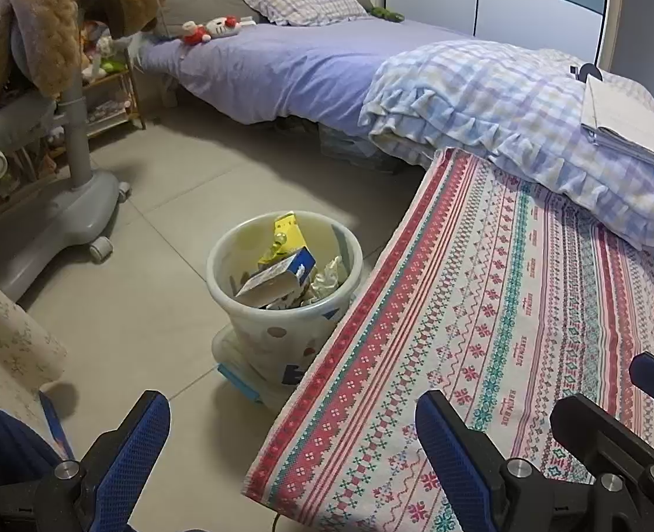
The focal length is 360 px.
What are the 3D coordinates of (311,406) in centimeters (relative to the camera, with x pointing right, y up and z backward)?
(-1.2, -12.0, -29.2)

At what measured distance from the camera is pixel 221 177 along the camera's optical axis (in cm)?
115.3

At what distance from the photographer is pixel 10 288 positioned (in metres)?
0.67

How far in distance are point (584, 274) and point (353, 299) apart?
357 mm

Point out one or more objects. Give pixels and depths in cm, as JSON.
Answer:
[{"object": "patterned counter", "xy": [511, 325], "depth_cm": 36.5}]

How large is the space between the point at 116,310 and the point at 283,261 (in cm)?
57.1

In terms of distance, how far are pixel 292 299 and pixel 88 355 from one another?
0.57 meters

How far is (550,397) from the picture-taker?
11.84 inches

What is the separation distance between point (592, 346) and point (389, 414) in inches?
11.11

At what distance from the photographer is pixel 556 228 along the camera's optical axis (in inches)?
19.78

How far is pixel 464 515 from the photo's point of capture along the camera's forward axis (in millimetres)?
72

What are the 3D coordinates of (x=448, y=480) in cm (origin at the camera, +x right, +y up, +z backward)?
(3.7, -6.1, -8.6)

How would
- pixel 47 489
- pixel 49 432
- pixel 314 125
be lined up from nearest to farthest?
pixel 47 489 → pixel 49 432 → pixel 314 125

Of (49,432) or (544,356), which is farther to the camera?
(49,432)

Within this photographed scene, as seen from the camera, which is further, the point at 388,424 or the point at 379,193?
the point at 379,193

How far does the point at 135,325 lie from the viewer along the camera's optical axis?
0.72 metres

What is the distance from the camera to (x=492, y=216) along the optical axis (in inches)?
19.95

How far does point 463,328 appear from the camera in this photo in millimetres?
360
